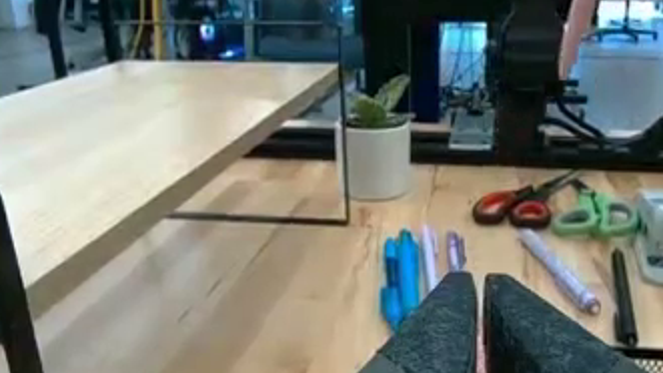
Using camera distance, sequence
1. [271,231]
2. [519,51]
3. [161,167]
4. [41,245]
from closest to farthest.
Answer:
[41,245] < [161,167] < [271,231] < [519,51]

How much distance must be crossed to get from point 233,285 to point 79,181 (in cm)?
23.2

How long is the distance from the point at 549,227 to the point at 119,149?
385mm

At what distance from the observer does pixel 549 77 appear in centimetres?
68.9

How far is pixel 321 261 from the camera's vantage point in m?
0.535

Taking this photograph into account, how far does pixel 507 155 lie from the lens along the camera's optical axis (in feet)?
2.435

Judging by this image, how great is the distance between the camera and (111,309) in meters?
0.486

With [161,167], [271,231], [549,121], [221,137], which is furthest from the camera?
[549,121]

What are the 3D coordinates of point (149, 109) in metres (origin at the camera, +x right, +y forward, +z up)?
(-0.110, 0.419, 0.047)

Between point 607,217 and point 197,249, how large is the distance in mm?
362

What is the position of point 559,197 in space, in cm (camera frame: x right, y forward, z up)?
(23.4, 64.0, -1.1)

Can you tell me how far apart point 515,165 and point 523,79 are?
104mm

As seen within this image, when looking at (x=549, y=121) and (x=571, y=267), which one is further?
(x=549, y=121)

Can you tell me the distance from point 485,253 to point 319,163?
0.972 feet

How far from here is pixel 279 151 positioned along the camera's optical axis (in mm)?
834

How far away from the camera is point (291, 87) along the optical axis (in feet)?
1.541

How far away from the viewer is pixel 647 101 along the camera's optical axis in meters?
3.346

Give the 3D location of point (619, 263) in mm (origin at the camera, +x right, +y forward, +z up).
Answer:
(228, 486, -61)

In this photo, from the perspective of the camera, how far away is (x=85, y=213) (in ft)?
0.840

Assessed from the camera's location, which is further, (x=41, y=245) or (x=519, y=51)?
(x=519, y=51)

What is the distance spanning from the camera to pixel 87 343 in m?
0.447

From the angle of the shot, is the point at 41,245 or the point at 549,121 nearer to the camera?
the point at 41,245

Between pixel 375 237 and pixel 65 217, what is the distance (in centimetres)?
35.3
